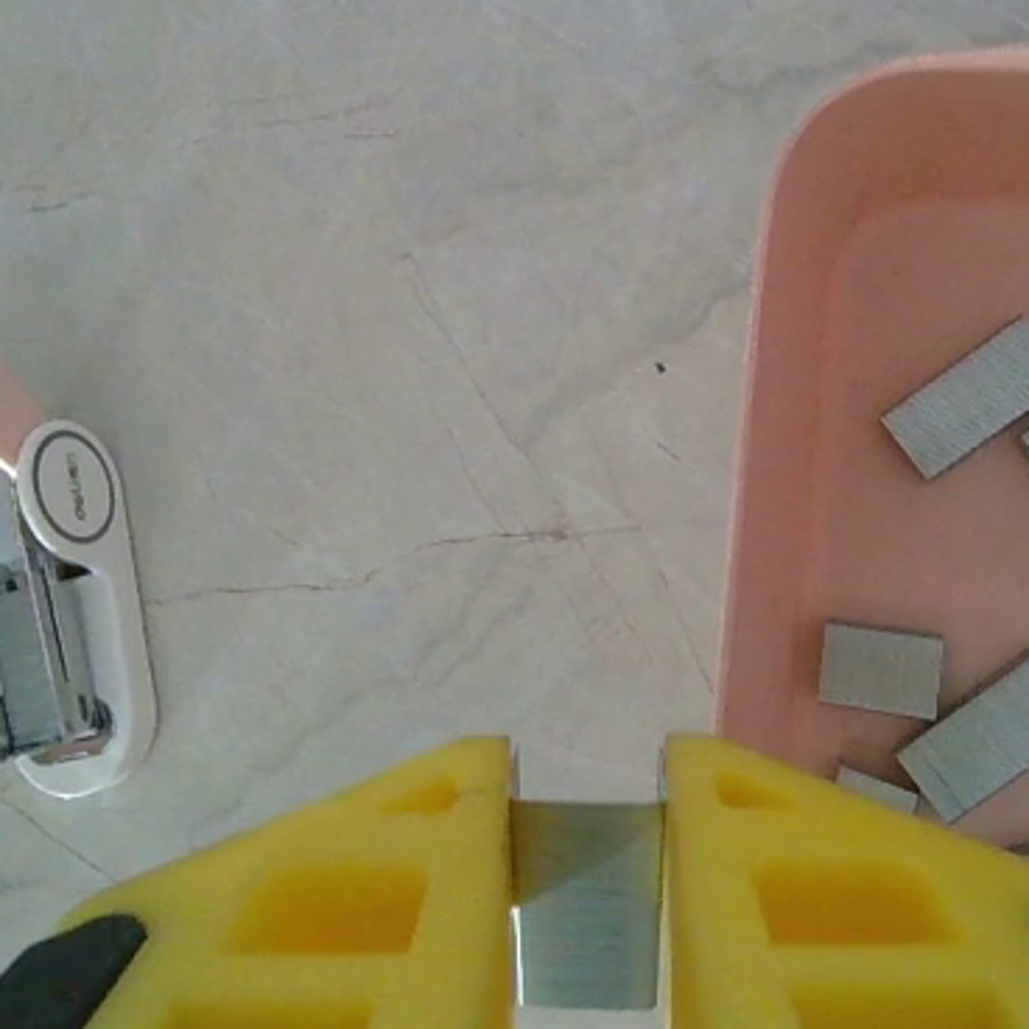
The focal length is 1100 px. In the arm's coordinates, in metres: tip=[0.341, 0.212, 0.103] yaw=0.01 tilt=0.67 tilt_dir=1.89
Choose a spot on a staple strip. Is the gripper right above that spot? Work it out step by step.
Staple strip: at (588, 940)
Where the gripper would land: (583, 798)
Offset right in the picture ≈ 0.000 m
Offset up in the picture ≈ -0.012 m
Picture right, in the arm's axes = (cos(yaw), sin(yaw)) = (cos(0.01), sin(0.01)) = (1.000, 0.010)
Picture up, in the arm's axes = (-sin(yaw), cos(yaw)) = (-0.010, 1.000)
Move = offset right · picture right + offset up · picture up = 0.000 · (1.000, 0.010) + (-0.012) · (-0.010, 1.000) = (0.000, -0.012) m
New position = tip + move = (0.341, 0.212) + (0.000, -0.012) = (0.341, 0.200) m
Distance to move = √(0.000² + (-0.012)²) = 0.012 m
Lined up (within 0.02 m)? 0.012 < 0.02, so yes
